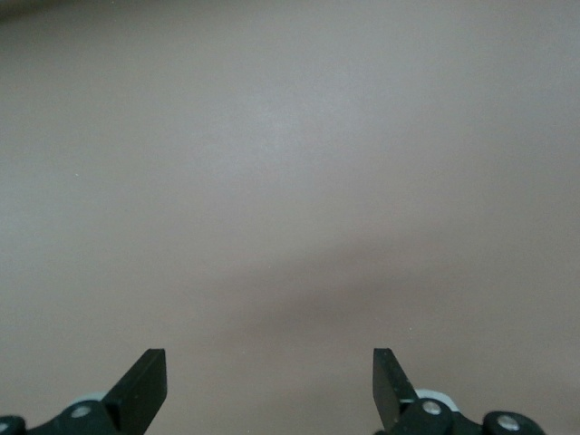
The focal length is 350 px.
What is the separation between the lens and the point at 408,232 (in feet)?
1.872

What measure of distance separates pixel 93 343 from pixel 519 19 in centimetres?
86.9

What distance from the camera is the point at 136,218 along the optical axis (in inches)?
22.90

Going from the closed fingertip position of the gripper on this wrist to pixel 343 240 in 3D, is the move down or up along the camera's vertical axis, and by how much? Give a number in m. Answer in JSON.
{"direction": "up", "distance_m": 0.031}

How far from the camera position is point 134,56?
0.550 m

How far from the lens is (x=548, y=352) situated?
0.584m

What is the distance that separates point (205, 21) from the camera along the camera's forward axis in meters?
0.541

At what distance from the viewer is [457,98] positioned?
54.3 centimetres

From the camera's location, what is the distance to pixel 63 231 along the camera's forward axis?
1.928 ft

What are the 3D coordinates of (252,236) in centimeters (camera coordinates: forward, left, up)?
(57.9, 6.6, -2.4)

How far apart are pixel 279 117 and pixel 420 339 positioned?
43.5 centimetres

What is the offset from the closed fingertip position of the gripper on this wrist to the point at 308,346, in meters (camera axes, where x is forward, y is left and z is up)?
(0.434, -0.037, -0.151)

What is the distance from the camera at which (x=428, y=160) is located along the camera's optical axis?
0.556 m

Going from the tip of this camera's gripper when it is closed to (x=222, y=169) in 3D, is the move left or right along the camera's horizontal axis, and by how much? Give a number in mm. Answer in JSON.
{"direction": "left", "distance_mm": 103}

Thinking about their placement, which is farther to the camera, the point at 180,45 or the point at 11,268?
the point at 11,268

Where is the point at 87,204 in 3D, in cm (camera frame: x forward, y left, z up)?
(58.1, 34.2, 2.8)

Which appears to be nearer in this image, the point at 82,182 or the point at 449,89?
the point at 449,89

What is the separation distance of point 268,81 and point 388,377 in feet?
1.679

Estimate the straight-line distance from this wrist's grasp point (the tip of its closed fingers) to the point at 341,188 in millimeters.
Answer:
427

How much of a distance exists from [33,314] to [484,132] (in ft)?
2.673

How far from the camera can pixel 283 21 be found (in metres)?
0.538

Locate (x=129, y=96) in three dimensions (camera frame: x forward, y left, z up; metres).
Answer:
(0.558, 0.262, 0.200)

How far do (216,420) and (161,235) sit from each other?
1.121ft

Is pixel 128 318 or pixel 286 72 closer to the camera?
pixel 286 72

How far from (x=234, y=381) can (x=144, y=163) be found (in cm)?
40.0
